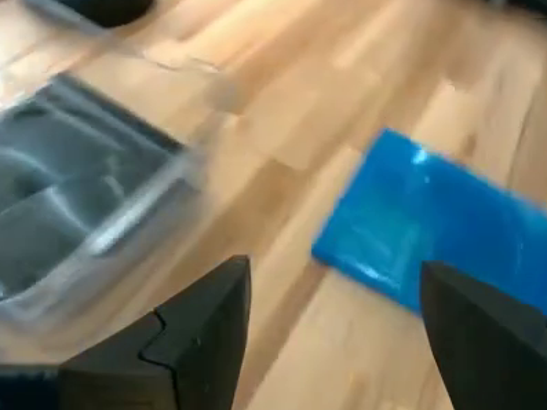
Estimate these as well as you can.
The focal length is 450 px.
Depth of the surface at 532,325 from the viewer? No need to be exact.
7 cm or so.
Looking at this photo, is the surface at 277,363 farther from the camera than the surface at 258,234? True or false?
false
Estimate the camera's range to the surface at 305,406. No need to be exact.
Close to 26 cm.
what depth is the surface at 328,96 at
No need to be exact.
42 cm.
